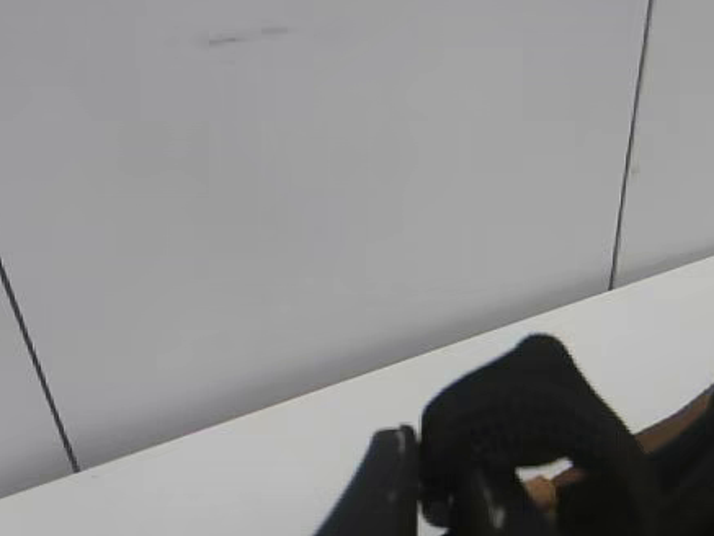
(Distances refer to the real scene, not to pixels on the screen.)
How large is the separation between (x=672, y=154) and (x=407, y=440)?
0.51 meters

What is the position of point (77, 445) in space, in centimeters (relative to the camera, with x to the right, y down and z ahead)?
(-16.1, 10.3, 48.2)

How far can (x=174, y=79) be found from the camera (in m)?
0.40

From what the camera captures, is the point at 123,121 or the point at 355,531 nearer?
the point at 355,531

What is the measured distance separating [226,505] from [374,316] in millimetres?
164

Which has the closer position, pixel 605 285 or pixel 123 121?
pixel 123 121

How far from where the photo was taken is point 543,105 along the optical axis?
50.0 centimetres

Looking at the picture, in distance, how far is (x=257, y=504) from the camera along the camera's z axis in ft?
1.40

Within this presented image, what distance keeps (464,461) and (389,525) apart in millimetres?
18

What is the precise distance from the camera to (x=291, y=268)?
0.49 meters

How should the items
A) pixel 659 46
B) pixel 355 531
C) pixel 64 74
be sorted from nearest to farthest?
pixel 355 531 → pixel 64 74 → pixel 659 46

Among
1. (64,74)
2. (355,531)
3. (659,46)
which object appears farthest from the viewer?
(659,46)

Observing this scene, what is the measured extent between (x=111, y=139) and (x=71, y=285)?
0.281ft

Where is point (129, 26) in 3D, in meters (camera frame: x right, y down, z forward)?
(-0.103, -0.110, 0.380)

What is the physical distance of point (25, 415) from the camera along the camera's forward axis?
464mm

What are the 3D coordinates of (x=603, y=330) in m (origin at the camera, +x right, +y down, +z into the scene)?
(0.175, 0.045, 0.557)

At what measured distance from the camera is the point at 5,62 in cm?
36.8

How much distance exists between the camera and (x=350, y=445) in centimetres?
46.3

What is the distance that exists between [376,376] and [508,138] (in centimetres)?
17.4

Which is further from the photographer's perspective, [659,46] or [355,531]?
[659,46]

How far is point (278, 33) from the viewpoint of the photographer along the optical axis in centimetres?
40.9

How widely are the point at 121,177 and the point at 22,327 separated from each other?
0.10m

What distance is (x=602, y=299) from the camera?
587mm
